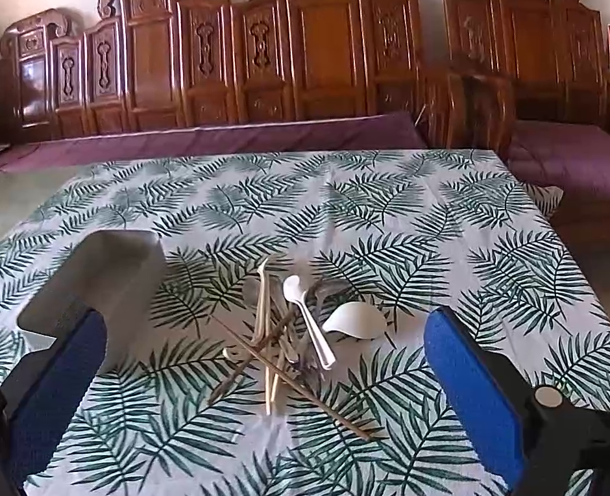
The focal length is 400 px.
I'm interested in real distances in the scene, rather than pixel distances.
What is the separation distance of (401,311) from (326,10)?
4.060 feet

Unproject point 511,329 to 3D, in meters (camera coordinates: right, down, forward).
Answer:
(0.225, 0.093, 0.390)

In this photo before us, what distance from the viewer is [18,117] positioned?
157.4 cm

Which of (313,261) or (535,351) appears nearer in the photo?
(535,351)

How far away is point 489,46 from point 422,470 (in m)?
1.429

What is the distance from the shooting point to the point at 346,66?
132.6cm

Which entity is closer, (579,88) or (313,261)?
(313,261)

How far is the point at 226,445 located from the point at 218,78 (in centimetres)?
138.3

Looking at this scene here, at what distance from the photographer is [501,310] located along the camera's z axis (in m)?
0.414

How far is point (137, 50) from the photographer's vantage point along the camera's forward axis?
1393 mm

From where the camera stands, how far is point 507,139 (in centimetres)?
84.1

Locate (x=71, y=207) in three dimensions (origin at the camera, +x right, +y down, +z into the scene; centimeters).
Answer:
(-46.8, -7.2, 70.2)

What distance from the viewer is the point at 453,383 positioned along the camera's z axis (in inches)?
4.23

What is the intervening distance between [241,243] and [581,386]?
47.0 cm

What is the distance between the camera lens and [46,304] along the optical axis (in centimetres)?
41.0

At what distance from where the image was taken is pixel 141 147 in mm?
1309

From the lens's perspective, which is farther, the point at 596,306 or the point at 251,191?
the point at 251,191
